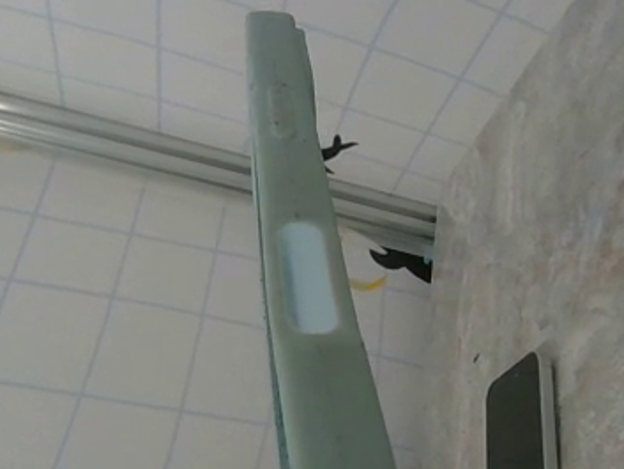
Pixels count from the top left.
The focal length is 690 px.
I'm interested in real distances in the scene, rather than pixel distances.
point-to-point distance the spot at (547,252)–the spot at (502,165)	5.1 inches
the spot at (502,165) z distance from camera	21.0 inches
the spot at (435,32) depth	21.5 inches
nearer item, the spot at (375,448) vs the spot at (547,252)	the spot at (375,448)
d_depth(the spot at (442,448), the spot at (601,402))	7.4 inches
